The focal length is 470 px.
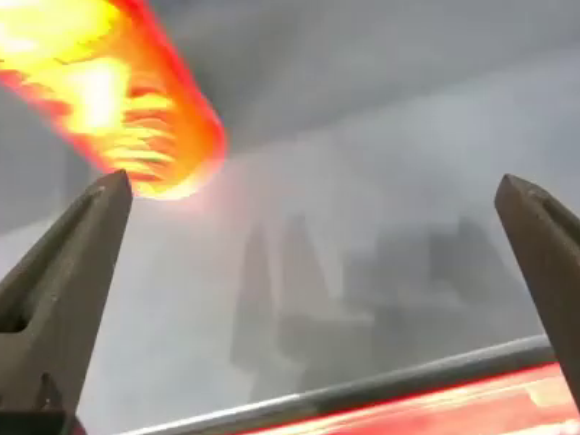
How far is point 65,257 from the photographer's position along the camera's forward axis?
0.090 m

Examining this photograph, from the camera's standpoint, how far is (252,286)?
0.761ft

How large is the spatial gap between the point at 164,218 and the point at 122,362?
0.080 metres

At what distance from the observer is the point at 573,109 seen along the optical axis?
0.235 m

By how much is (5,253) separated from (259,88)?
0.189 meters

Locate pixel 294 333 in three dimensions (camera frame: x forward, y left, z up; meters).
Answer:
(0.215, -0.002, -0.052)

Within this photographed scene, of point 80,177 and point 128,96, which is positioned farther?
point 80,177

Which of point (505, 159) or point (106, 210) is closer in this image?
point (106, 210)

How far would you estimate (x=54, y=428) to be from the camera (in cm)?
6.2

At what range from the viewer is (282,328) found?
8.55 inches

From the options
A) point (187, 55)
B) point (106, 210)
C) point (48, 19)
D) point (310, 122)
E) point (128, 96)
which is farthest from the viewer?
point (187, 55)

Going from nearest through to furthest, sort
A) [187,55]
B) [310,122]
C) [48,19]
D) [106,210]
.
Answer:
1. [106,210]
2. [48,19]
3. [310,122]
4. [187,55]

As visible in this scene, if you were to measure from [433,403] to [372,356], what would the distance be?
0.096 feet

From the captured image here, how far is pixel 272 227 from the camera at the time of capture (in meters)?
0.246

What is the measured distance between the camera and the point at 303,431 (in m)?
0.195

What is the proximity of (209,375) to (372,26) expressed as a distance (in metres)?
0.230

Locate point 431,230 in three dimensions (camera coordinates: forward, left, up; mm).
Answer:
(223, -66, -6)

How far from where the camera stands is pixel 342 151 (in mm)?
259

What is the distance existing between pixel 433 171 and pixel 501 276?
6.2 centimetres

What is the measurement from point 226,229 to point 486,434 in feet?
0.500

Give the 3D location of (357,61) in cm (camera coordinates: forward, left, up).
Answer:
(29.0, -4.2, 9.6)

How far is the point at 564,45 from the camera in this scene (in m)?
0.255

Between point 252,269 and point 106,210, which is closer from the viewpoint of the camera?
point 106,210
